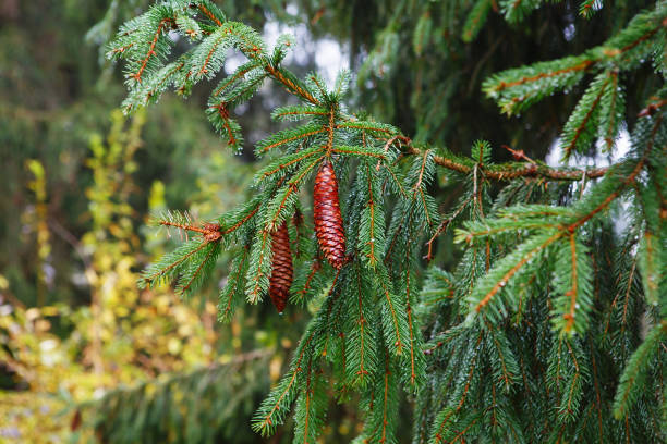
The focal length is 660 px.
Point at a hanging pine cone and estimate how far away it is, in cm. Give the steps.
Pixel: (328, 216)
Edge pixels: (324, 161), (335, 268)
Size in pixels = √((335 - 324)² + (268 - 161)²) = 108 px
Real size ≈ 12.3 cm
Depth = focal length · real size / size in pixels = 660 · 12.3 / 108 = 75.2 cm
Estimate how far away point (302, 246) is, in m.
0.908
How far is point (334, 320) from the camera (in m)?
0.821
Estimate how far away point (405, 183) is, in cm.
83.1
